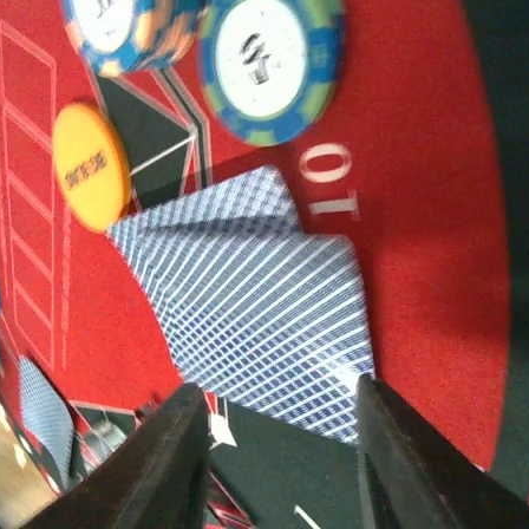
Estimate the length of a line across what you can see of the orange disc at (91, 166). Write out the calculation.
Physical size ≈ 4.7 cm
Edges: (73, 102), (109, 225)
Size in pixels = √((109 - 73)² + (225 - 102)²) = 128 px
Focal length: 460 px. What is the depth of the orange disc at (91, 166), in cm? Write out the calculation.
Depth = focal length · physical size / size in pixels = 460 · 4.7 / 128 = 16.9 cm
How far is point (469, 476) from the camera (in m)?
0.06
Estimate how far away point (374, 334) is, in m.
0.12
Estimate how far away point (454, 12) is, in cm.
8.2
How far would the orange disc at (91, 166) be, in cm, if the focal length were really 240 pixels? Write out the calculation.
Depth = focal length · physical size / size in pixels = 240 · 4.7 / 128 = 8.8 cm
